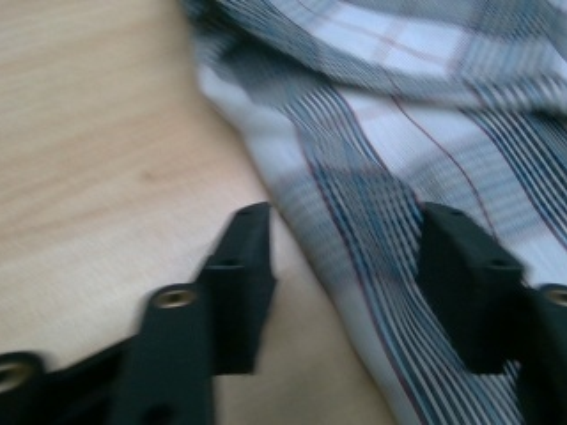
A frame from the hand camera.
(1) Let me know the depth of the surface at (114, 209). I need it in centimeters. Just the number.
Solution: 13.1
(2) Estimate, in the real 3D scene, the distance from the surface at (105, 75) to the surface at (176, 319). I need it in centimeters. Just the number.
Solution: 13.4
(3) Depth estimate for the surface at (280, 126), please. I need it in centimeters. Just the number.
Solution: 12.2
(4) Distance from the surface at (535, 209) to the surface at (491, 101)? I need it in centimeters. Just the number.
Solution: 4.7
(5) What is the distance between the camera and the surface at (208, 199)? I need it in centimeters. Just the number.
Solution: 13.2
